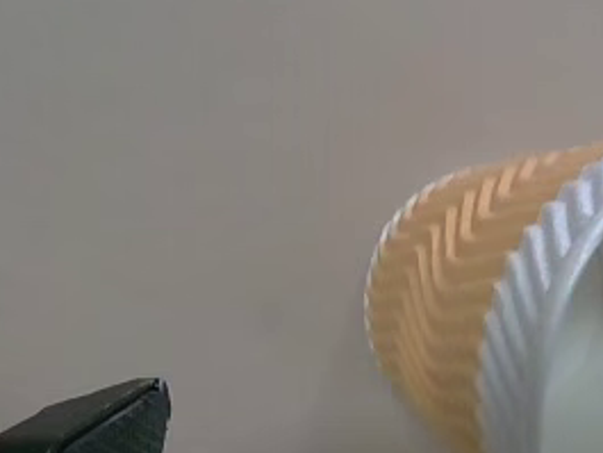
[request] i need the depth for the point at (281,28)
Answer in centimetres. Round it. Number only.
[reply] 18
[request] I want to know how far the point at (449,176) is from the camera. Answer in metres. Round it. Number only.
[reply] 0.18
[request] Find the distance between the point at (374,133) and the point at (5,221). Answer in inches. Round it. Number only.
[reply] 3
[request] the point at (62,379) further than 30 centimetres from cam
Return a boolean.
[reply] false
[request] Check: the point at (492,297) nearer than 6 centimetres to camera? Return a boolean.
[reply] false
